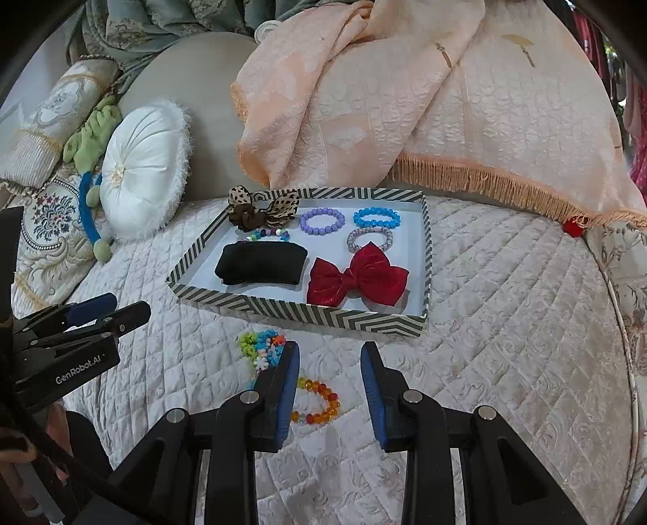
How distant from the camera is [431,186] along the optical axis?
36.5 centimetres

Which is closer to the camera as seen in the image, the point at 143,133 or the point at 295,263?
the point at 295,263

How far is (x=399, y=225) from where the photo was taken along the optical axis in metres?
0.341

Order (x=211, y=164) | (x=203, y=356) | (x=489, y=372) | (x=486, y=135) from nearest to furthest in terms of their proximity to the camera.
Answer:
1. (x=489, y=372)
2. (x=203, y=356)
3. (x=486, y=135)
4. (x=211, y=164)

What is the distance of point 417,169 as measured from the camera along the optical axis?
35.4cm

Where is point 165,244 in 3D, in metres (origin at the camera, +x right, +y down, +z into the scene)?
(-0.346, -0.091, 0.455)

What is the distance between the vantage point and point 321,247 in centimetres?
33.5

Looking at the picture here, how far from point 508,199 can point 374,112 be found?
0.891 ft

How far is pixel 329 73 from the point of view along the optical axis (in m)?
0.319

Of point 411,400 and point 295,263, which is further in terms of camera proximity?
point 295,263

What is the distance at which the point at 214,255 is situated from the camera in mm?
372

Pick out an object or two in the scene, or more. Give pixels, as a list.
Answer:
- flower-bead bracelet (263, 345)

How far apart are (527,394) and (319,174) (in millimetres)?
452

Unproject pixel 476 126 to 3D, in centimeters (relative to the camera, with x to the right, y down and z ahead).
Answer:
(23.0, -24.5, 27.2)

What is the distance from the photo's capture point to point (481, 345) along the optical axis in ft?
0.675

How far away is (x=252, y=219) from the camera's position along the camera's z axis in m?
0.372

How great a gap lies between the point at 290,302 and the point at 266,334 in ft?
0.143

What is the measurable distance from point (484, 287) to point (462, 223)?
0.127m
